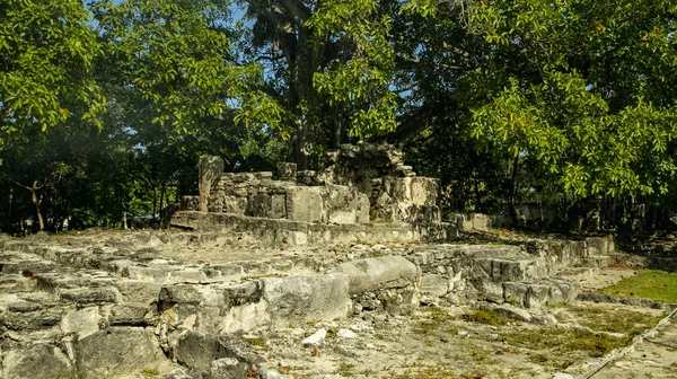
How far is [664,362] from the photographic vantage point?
5.33 meters

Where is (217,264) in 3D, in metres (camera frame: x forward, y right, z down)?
(6.95, -1.43, 0.88)

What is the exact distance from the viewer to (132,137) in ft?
56.6

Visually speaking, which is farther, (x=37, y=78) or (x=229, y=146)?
(x=229, y=146)

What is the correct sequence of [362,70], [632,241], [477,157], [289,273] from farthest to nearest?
[477,157] > [632,241] > [362,70] > [289,273]

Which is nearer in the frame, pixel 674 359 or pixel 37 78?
pixel 674 359

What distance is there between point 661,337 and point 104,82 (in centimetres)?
1232

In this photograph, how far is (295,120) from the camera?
56.9ft

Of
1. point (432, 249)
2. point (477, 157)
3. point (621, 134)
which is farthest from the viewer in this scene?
point (477, 157)

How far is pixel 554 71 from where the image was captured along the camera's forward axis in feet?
42.4

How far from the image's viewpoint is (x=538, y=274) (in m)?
8.63

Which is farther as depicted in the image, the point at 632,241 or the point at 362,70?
the point at 632,241

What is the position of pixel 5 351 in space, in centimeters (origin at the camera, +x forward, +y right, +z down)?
(407, -230, 112)

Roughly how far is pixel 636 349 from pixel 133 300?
15.7 ft

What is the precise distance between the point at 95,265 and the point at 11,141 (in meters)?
6.41

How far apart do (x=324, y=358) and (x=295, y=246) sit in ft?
17.1

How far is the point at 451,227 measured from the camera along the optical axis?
13.0 meters

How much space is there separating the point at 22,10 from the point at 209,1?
7731 millimetres

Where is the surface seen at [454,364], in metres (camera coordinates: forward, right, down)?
(5.05, 0.99, 1.50)

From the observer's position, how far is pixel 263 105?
14969mm

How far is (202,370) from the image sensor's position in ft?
13.4

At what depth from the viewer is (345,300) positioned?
20.9 feet

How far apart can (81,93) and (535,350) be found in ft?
28.1
